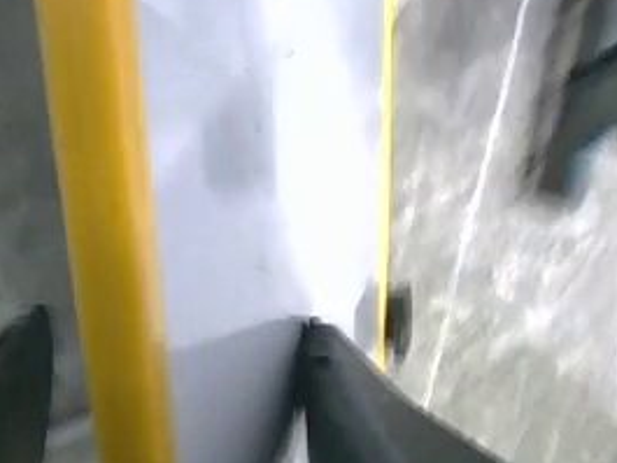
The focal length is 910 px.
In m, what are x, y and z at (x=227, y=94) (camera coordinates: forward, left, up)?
(0.110, 0.010, 0.017)

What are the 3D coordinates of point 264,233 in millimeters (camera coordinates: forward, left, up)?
(128, 6, 0)

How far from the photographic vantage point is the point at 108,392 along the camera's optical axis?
9.9cm

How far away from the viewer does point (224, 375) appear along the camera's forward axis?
11.8cm

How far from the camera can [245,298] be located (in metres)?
0.123

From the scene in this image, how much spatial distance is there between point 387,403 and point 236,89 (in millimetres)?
42

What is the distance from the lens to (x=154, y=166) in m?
0.093

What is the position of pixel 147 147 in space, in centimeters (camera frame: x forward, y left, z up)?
(9.1, 1.6, 0.8)

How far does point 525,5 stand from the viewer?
0.353m

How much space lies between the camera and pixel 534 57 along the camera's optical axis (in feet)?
1.211

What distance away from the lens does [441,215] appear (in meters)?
0.358

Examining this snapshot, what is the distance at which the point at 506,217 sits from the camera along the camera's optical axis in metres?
0.391

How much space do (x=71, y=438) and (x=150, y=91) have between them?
0.197 metres

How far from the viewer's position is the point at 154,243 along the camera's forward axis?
0.312 ft
